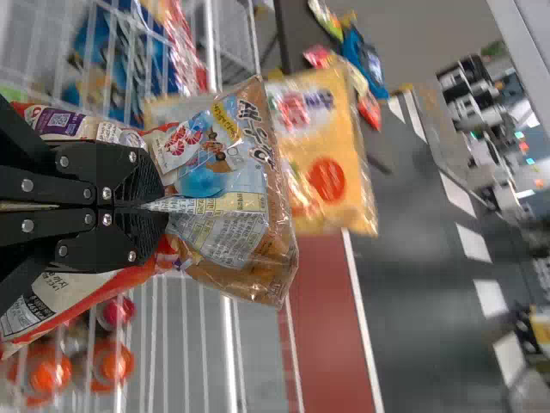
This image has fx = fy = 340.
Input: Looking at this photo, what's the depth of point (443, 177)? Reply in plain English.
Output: Around 556.0 cm.
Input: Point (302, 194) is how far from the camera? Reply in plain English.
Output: Roughly 31.4 cm from the viewpoint.
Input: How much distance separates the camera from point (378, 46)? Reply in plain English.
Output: I'd estimate 195.8 cm.
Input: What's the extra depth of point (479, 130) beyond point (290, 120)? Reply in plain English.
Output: 662.7 cm more distance.
